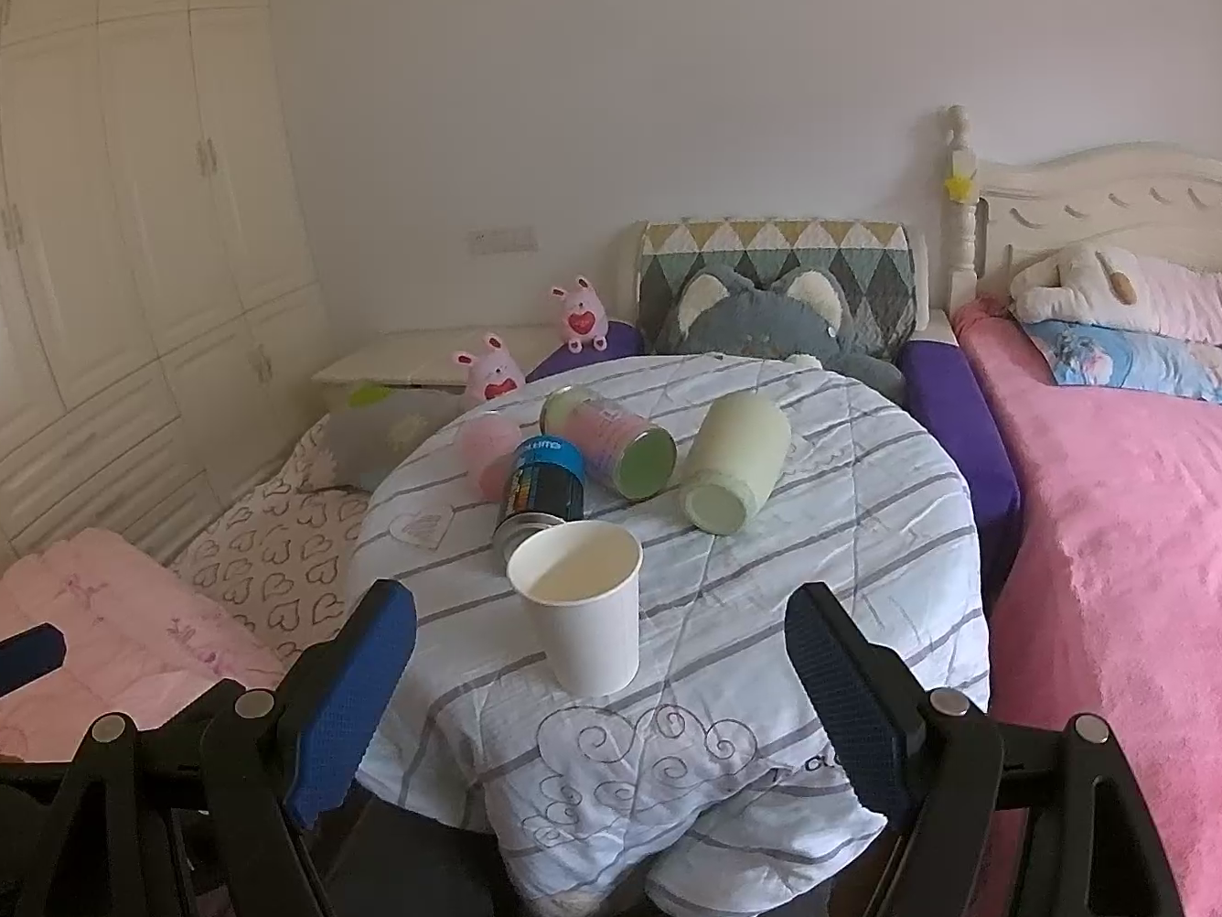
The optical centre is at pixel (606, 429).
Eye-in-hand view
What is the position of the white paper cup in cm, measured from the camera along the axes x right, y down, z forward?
-1.2, 7.2, 29.6
